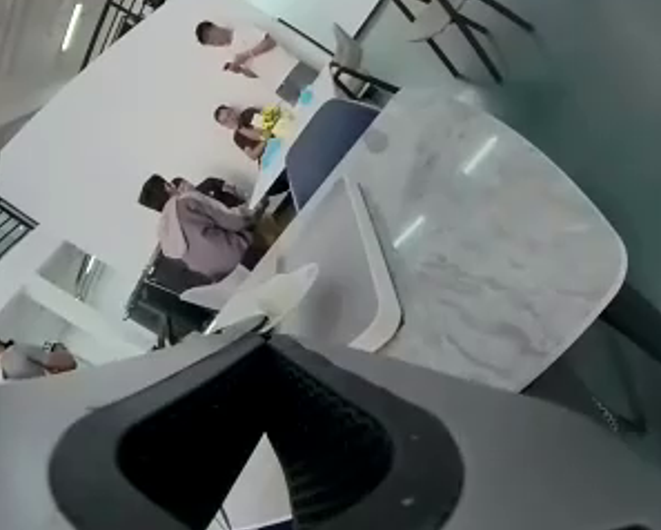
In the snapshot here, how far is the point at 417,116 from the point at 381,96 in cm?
243.2

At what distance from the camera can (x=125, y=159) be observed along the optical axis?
124.69 inches

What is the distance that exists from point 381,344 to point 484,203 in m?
0.191

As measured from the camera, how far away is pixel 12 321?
3.233 meters

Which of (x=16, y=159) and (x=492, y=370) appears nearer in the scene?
(x=492, y=370)

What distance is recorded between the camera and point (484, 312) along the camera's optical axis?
0.306 metres

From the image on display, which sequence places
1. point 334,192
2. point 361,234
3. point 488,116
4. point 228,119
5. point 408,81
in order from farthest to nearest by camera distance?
point 228,119, point 408,81, point 334,192, point 361,234, point 488,116

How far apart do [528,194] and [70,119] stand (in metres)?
4.249

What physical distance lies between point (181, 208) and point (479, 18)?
2303 millimetres

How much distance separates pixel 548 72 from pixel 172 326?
163.82 inches

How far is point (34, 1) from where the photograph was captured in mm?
3506

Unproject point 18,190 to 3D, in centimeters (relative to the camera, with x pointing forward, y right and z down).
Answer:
(335.9, -423.8, -78.4)

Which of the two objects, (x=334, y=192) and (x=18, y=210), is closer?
(x=334, y=192)

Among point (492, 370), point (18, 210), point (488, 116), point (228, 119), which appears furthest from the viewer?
point (18, 210)

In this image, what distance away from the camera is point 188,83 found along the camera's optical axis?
270.1 centimetres

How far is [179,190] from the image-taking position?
1818 mm

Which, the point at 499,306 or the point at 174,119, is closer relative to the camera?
the point at 499,306

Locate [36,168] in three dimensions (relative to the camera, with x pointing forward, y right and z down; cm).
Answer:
(316.6, -371.3, -104.0)

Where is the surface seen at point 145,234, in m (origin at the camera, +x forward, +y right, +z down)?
(3.818, -2.289, -0.295)

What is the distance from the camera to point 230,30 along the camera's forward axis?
2.256m

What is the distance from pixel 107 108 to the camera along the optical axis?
9.146 ft

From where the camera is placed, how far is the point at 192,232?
1.673m

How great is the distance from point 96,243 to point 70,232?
44.2 centimetres
